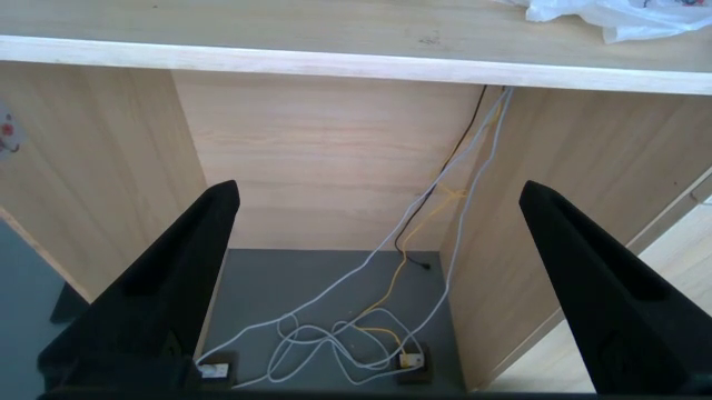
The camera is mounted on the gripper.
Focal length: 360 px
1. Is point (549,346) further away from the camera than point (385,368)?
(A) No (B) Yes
(A)
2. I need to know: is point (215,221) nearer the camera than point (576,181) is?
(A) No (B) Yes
(B)
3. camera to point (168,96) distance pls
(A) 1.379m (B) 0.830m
(B)
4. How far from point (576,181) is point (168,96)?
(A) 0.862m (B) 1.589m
(A)
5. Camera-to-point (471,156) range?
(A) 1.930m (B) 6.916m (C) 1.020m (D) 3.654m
(C)
